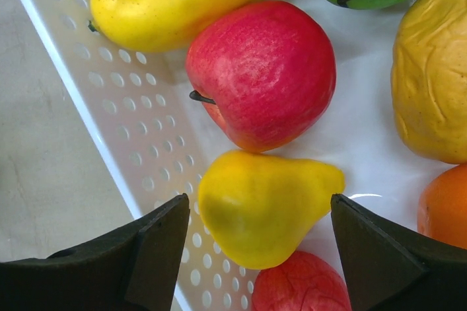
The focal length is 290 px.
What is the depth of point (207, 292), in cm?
16.1
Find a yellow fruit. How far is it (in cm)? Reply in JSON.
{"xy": [465, 66], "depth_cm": 11.4}
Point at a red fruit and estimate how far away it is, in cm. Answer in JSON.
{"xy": [261, 61], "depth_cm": 12.0}
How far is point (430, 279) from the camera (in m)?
0.063
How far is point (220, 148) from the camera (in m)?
0.212
